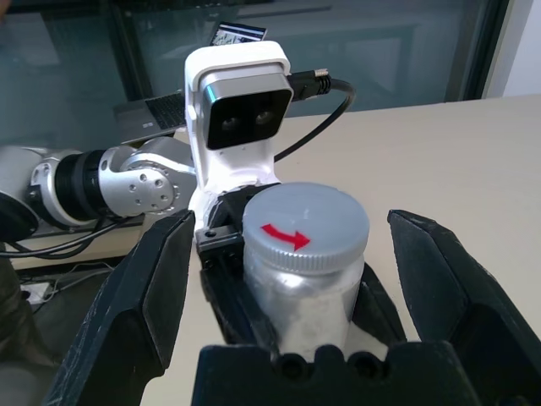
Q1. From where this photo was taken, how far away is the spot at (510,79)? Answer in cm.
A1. 126.4

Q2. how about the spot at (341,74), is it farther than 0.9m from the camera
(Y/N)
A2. Y

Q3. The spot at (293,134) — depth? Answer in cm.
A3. 67.4

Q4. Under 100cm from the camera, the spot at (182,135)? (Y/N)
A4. Y

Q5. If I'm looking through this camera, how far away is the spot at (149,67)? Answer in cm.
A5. 108.4

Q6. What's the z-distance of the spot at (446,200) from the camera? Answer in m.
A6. 0.441

